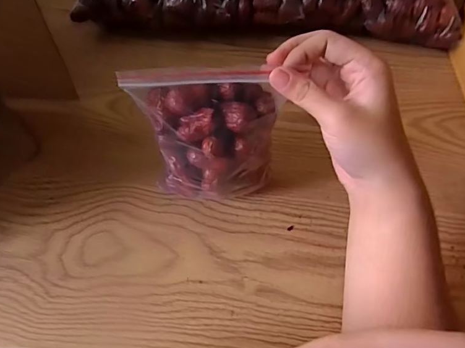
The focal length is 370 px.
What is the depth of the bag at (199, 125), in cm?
30.7
